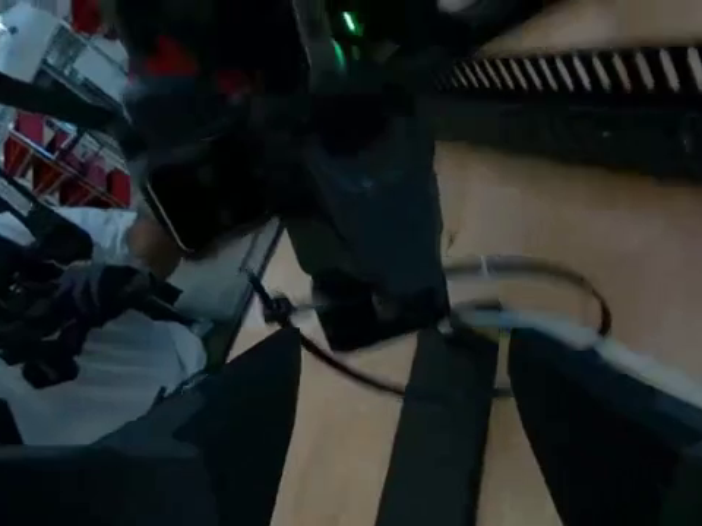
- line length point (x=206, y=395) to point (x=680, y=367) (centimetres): 19.6
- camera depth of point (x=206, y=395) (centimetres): 7.1
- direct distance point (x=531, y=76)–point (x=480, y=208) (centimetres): 10.0
